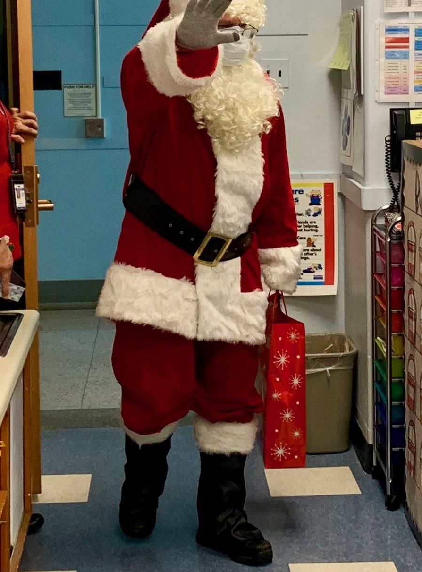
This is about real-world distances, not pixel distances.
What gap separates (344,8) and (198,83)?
1307 mm

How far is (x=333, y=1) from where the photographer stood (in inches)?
129

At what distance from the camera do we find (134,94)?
7.52 ft

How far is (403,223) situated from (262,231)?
41 cm

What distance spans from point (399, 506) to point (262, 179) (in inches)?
41.7

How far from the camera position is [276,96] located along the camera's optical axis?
96.8 inches

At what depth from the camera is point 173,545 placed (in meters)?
2.62

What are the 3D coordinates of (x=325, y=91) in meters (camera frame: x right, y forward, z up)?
(0.40, 3.34, 0.67)

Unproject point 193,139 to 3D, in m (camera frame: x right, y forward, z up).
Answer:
(-0.04, 2.36, 0.36)

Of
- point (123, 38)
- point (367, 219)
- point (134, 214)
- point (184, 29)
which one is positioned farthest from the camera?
point (123, 38)

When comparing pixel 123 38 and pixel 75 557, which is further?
pixel 123 38

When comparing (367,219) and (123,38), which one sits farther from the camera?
(123,38)

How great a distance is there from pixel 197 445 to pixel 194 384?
0.24 m

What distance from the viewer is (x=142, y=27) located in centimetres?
488

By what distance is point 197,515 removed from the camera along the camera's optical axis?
2.82 m

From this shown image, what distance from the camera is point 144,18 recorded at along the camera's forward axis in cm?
487

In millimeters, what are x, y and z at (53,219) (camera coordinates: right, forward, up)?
(-819, 5020, 343)

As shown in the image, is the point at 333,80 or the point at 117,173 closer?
the point at 333,80

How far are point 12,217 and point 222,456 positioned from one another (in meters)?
0.87

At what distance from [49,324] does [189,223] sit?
2611mm

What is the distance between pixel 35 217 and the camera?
8.99 ft

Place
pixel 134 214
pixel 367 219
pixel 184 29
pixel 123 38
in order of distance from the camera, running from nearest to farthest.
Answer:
pixel 184 29
pixel 134 214
pixel 367 219
pixel 123 38

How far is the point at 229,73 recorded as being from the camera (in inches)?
93.8
